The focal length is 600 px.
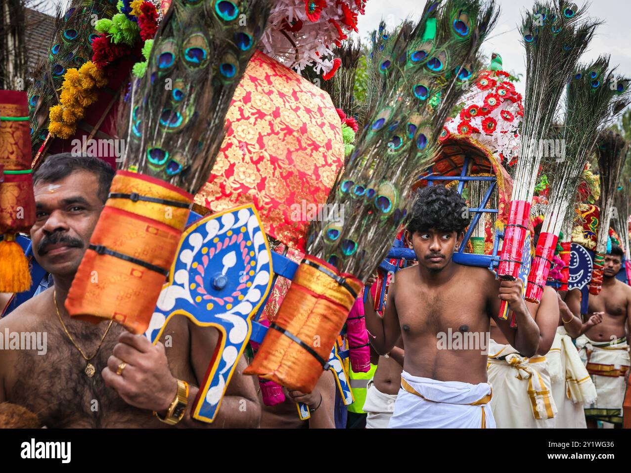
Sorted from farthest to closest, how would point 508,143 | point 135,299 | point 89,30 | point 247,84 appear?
point 508,143 > point 89,30 > point 247,84 > point 135,299

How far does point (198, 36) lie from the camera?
1784 millimetres

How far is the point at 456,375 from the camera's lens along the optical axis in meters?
4.06

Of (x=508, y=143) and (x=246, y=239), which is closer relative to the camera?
(x=246, y=239)

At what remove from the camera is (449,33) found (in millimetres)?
2243

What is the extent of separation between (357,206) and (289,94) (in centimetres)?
79

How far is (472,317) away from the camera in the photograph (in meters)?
4.00

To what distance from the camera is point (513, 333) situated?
3974 mm

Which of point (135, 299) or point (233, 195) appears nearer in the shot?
point (135, 299)

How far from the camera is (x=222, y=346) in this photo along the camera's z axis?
201 cm

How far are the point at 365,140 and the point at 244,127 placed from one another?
20.2 inches

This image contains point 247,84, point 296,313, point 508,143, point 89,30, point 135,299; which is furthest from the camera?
point 508,143

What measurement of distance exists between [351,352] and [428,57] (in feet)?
9.45

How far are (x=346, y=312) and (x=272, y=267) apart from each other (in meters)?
0.31

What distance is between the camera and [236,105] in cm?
245

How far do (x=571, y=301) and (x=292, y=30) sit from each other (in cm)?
603

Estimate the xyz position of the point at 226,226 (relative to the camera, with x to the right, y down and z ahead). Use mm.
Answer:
(-302, -35, 2060)

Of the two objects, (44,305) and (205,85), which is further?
(44,305)

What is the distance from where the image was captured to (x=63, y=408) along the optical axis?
2198 millimetres

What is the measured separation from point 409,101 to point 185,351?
1249 mm

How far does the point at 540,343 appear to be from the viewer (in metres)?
4.51

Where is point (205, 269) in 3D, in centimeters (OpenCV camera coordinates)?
(-37, 11, 203)

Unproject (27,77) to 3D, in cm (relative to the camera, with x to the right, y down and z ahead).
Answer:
(-97, -53, 203)
